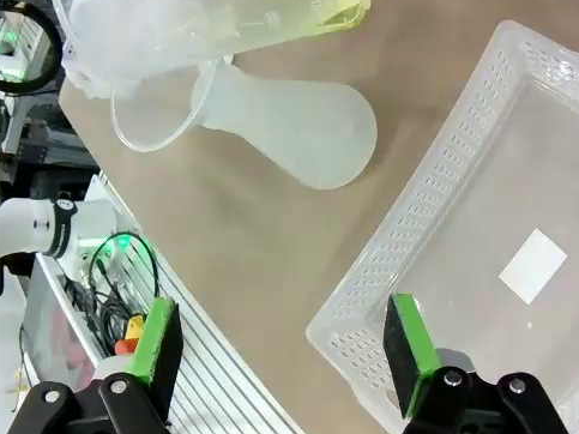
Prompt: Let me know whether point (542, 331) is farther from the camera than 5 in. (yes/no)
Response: Yes

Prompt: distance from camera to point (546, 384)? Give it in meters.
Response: That's 0.294 m.

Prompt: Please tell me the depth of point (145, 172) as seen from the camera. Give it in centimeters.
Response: 62.3 cm, roughly.

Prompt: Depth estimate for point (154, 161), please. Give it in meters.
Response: Close to 0.611 m.

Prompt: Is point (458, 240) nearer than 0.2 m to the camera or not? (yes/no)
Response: No

